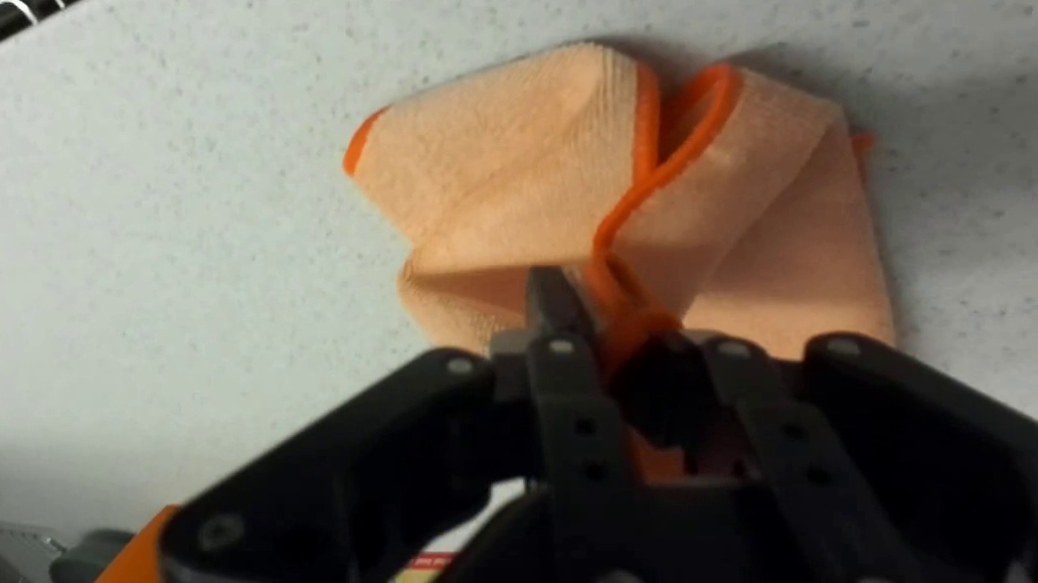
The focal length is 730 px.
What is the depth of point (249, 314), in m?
0.373
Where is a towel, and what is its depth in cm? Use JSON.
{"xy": [528, 156], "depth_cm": 22.5}
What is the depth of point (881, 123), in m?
0.208
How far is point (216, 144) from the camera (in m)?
0.301
